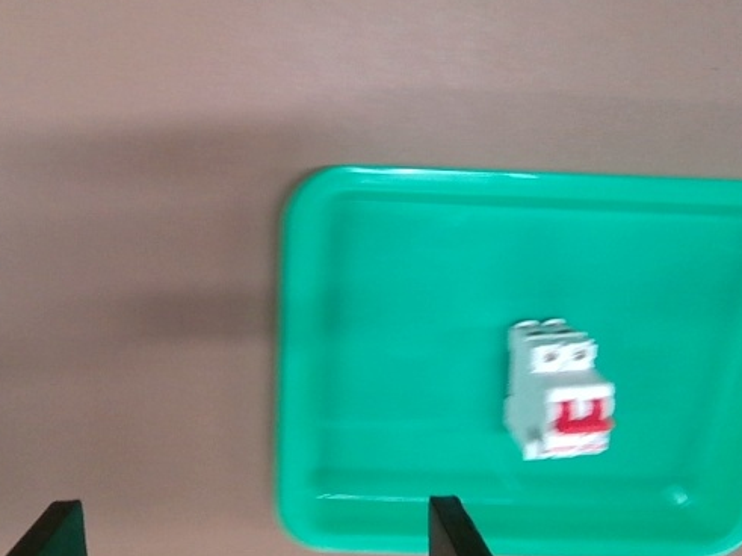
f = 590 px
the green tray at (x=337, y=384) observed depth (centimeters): 39.8
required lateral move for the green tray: right
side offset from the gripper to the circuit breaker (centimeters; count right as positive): 16.1
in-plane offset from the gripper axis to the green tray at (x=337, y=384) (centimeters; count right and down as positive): 4.2, 2.8
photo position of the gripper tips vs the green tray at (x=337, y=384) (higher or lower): lower
